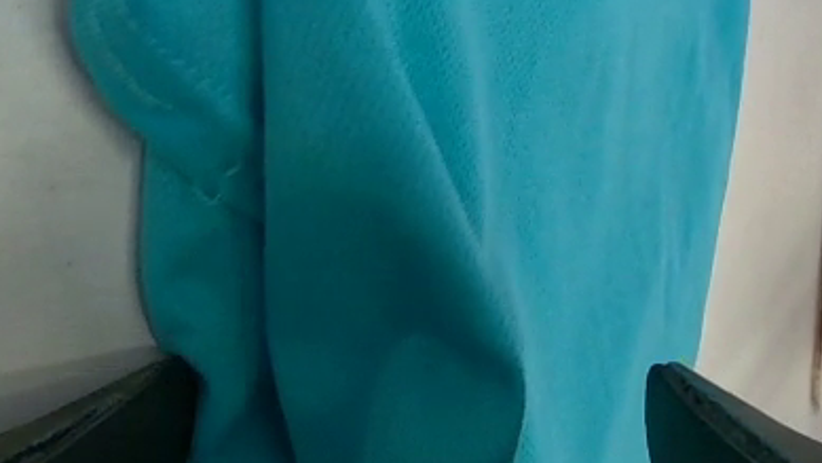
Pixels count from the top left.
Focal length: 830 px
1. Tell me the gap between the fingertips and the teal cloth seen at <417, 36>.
Roughly 58 millimetres.
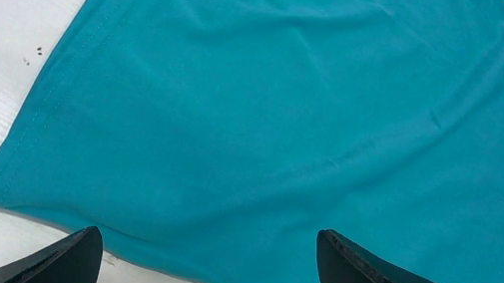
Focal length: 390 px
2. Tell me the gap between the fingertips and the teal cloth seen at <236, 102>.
Roughly 160 millimetres.
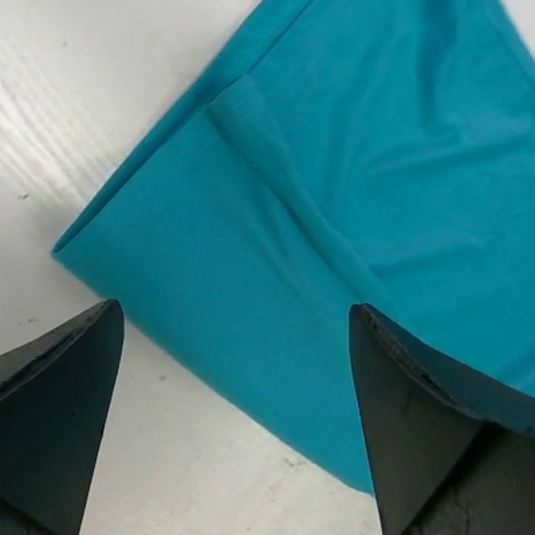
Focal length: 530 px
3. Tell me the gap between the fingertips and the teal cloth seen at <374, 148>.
Roughly 200 millimetres.
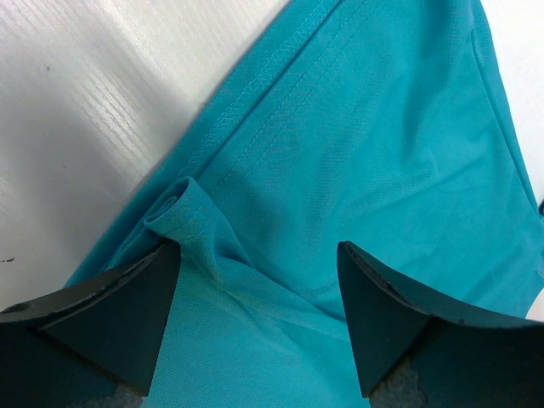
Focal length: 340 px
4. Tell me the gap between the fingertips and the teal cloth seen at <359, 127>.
Roughly 94 millimetres.
